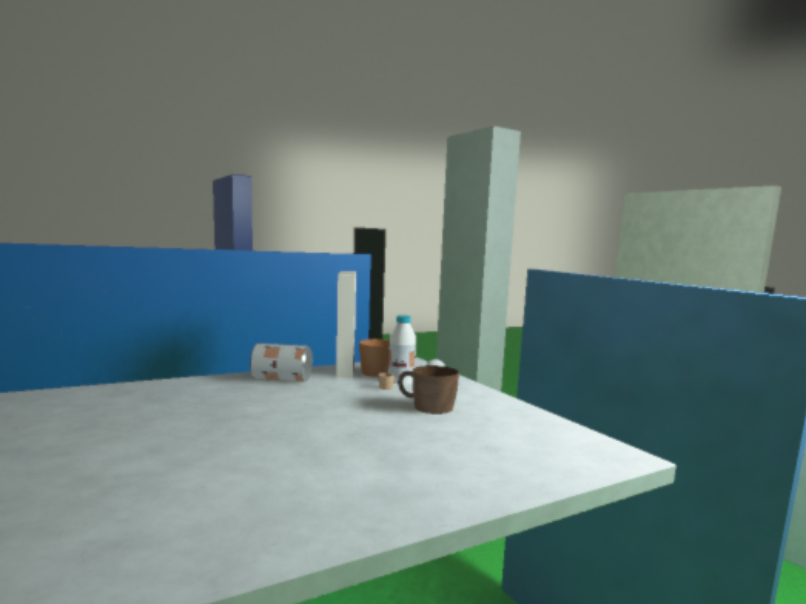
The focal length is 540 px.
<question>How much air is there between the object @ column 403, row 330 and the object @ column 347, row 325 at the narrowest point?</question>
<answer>7.8 centimeters</answer>
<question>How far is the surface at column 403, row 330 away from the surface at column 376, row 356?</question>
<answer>9.6 centimeters</answer>
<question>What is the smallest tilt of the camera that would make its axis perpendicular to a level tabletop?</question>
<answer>83 deg</answer>
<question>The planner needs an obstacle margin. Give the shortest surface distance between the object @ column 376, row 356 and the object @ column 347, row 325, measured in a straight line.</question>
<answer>1.1 centimeters</answer>
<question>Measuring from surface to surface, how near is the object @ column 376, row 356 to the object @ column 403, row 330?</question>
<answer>1.5 centimeters</answer>
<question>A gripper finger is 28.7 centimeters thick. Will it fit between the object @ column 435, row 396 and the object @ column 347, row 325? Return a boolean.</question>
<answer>false</answer>
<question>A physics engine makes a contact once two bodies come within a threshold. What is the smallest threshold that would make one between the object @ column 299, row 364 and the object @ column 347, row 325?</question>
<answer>5.1 centimeters</answer>
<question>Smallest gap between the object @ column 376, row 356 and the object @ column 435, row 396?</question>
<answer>17.9 centimeters</answer>
